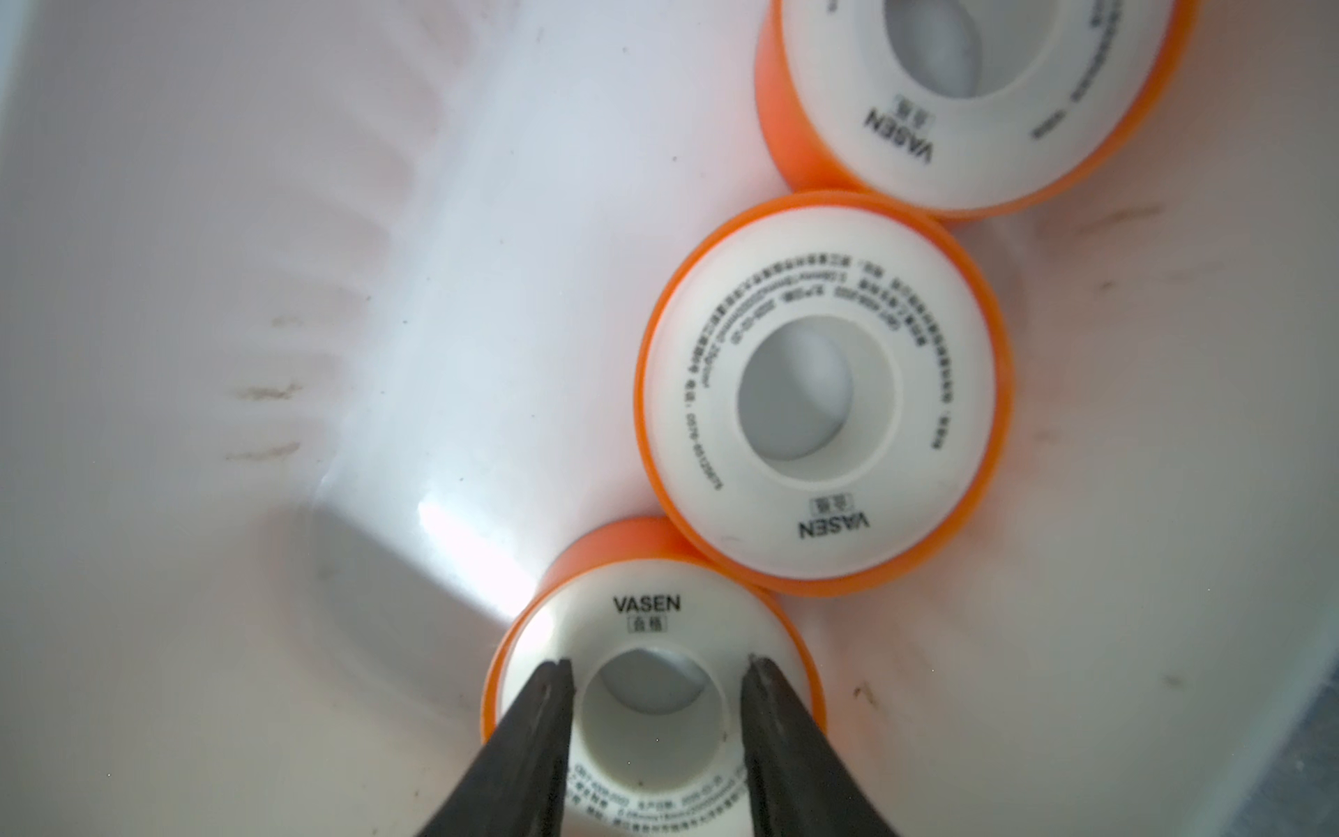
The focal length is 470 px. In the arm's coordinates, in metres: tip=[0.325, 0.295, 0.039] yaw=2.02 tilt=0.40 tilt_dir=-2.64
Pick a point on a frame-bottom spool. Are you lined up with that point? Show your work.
Frame-bottom spool: at (652, 579)
Where the gripper would land: (660, 617)
Offset right in the picture: about -0.002 m
Offset up in the picture: about 0.020 m
Picture right, in the arm's axes = (cos(yaw), sin(yaw)) = (cos(2.02), sin(2.02)) = (-0.434, 0.901)
Picture up, in the arm's axes = (-sin(yaw), cos(yaw)) = (-0.901, -0.434)
Move = offset right * picture right + offset up * picture up = -0.002 * (-0.434, 0.901) + 0.020 * (-0.901, -0.434) = (-0.017, -0.010) m
New position = tip + move = (0.325, 0.295) + (-0.017, -0.010) = (0.308, 0.285) m
Length of the move = sqrt((-0.017)^2 + (-0.010)^2) = 0.01972 m
Lined up (within 0.02 m)? 0.01972 < 0.02, so yes
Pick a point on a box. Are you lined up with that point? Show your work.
Box: at (217, 290)
Where the gripper would land: (660, 617)
Offset right in the picture: about -0.084 m
Offset up in the picture: about 0.073 m
Picture right, in the arm's axes = (cos(yaw), sin(yaw)) = (cos(2.02), sin(2.02)) = (-0.434, 0.901)
Picture up, in the arm's axes = (-sin(yaw), cos(yaw)) = (-0.901, -0.434)
Move = offset right * picture right + offset up * picture up = -0.084 * (-0.434, 0.901) + 0.073 * (-0.901, -0.434) = (-0.029, -0.107) m
New position = tip + move = (0.325, 0.295) + (-0.029, -0.107) = (0.296, 0.188) m
Length of the move = sqrt((-0.029)^2 + (-0.107)^2) = 0.111 m
Lined up (within 0.02 m)? 0.111 >= 0.02, so no
